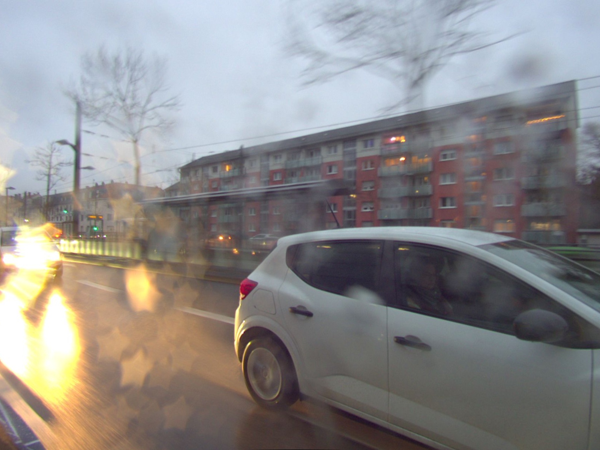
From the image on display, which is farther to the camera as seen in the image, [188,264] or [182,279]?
[188,264]

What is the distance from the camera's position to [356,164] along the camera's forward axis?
4950 cm

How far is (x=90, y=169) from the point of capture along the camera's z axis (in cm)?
2095

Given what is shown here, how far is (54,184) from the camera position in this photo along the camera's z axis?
81.7ft

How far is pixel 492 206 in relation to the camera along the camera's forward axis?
3903 centimetres

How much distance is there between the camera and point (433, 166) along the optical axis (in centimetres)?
4307

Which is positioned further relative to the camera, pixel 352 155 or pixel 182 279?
pixel 352 155

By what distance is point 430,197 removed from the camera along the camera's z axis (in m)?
44.1

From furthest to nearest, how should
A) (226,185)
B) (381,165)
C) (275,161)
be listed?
(226,185) → (275,161) → (381,165)

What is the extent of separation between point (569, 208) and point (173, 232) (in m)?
36.4

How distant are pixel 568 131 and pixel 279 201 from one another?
36401 millimetres

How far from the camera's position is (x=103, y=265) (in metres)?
15.9

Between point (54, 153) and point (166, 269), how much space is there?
60.8 ft

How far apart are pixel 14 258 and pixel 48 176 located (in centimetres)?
1607

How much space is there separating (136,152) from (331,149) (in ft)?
126

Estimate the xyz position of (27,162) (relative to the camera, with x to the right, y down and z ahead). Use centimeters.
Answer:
(-1742, -385, 2387)

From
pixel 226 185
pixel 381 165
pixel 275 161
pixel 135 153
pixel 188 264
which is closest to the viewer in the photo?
pixel 188 264

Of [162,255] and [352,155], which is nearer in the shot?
[162,255]

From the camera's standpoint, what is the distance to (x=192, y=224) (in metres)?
14.3

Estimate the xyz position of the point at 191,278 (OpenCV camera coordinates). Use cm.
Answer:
(-332, 159, 1148)

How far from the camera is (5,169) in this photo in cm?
3364

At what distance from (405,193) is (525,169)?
12.6 m

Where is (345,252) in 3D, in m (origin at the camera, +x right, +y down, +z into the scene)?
(0.36, 0.21, 2.95)
